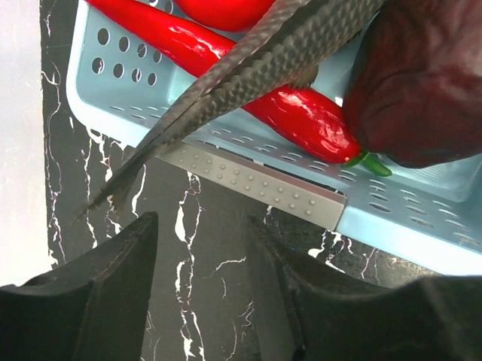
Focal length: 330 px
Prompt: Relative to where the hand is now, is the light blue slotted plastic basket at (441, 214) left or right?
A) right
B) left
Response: A

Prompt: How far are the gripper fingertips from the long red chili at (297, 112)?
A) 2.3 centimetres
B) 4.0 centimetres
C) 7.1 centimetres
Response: C

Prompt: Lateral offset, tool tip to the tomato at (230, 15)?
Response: Right 1.5 centimetres

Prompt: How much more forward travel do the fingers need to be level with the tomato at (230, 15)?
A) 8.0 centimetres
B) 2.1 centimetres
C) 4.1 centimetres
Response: A

